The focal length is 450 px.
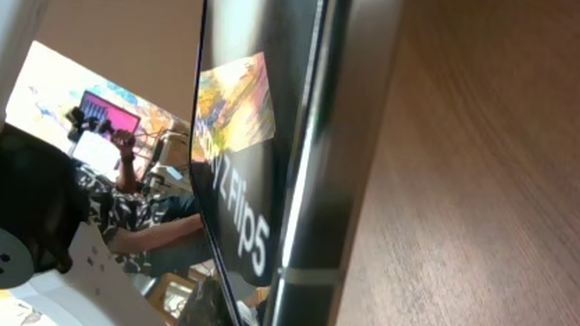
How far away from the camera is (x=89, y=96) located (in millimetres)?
2097

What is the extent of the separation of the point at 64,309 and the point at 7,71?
19.3 cm

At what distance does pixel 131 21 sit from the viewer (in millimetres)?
719

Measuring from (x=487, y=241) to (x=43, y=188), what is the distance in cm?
34.6

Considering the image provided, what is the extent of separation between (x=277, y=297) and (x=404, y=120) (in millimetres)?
523

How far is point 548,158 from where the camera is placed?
37.1cm

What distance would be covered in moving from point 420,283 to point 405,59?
1.034 feet

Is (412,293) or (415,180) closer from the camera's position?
(412,293)

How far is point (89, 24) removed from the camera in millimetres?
715

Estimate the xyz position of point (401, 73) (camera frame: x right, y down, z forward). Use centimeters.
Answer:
(14.8, -12.1, 61.7)

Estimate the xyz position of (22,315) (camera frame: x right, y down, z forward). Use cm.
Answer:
(-114.0, 65.2, 185.2)

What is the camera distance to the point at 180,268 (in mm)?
1579

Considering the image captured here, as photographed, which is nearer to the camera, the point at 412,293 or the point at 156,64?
the point at 412,293

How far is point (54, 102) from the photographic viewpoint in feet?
6.870

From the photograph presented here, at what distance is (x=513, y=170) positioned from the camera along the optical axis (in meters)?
0.394

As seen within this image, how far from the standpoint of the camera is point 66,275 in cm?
31.7

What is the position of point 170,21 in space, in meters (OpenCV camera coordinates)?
(-0.200, -0.236, 0.727)

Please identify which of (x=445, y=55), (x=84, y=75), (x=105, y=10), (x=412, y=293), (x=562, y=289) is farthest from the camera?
(x=84, y=75)

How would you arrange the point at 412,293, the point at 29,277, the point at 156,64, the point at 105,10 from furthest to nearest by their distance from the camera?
the point at 156,64, the point at 105,10, the point at 412,293, the point at 29,277

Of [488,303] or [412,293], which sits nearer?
[488,303]

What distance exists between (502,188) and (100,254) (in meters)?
0.337

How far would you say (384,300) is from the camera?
1.519 feet

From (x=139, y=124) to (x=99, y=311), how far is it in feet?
6.383
